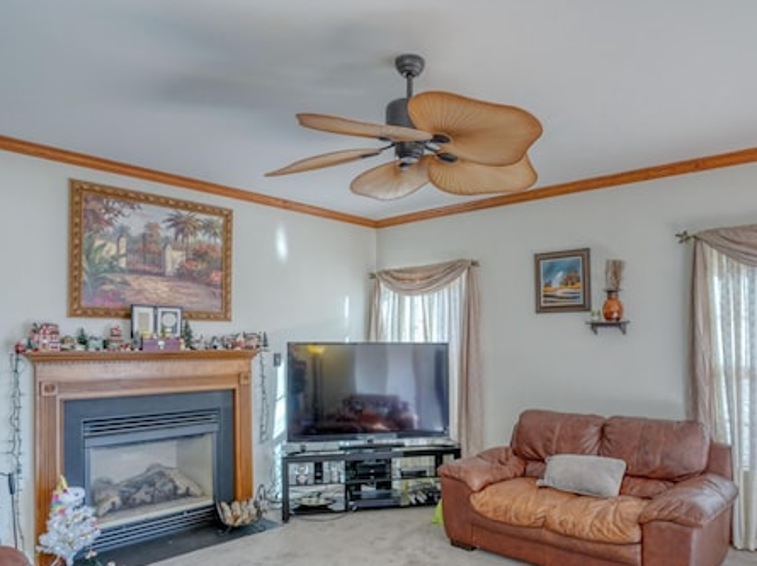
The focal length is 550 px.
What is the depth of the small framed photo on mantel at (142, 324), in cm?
399.2
